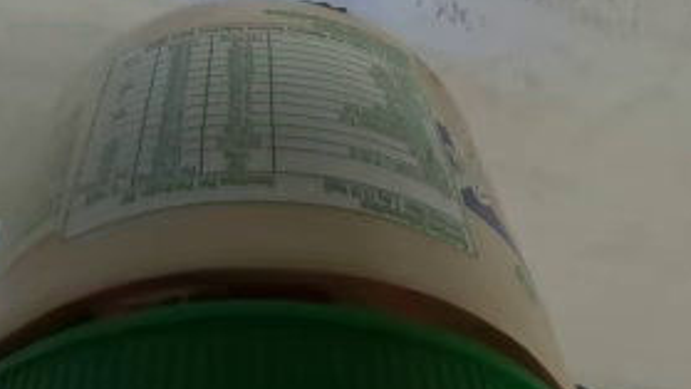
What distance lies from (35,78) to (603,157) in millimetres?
150

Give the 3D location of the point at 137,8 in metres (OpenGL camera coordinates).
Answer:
(-0.046, 0.041, -0.172)

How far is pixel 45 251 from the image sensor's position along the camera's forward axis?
2.95 inches

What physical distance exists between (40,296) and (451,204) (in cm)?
4.2

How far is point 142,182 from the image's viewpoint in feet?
0.252

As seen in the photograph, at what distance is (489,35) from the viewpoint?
193mm

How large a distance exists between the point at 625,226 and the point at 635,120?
43 mm

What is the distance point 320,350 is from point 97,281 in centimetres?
2.1

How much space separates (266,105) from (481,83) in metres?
0.125

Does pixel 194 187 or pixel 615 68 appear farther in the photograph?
pixel 615 68

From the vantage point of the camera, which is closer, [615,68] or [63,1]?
[63,1]

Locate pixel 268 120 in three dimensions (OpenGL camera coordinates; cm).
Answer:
(-0.8, 0.8, -8.4)

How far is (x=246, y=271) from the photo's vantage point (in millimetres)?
67

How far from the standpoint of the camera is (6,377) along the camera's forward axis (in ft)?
0.212

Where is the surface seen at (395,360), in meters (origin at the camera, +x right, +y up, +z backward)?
(0.004, -0.013, -0.064)

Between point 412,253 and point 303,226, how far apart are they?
0.034 ft

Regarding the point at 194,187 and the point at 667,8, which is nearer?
the point at 194,187

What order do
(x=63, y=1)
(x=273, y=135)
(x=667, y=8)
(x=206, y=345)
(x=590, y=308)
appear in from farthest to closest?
1. (x=590, y=308)
2. (x=667, y=8)
3. (x=63, y=1)
4. (x=273, y=135)
5. (x=206, y=345)

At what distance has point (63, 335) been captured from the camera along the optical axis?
65 millimetres

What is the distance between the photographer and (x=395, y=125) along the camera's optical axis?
91mm

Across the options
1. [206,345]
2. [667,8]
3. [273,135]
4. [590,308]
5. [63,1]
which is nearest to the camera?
[206,345]

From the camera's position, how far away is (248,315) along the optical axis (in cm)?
6.4

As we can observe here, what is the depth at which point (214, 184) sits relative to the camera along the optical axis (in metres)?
0.075
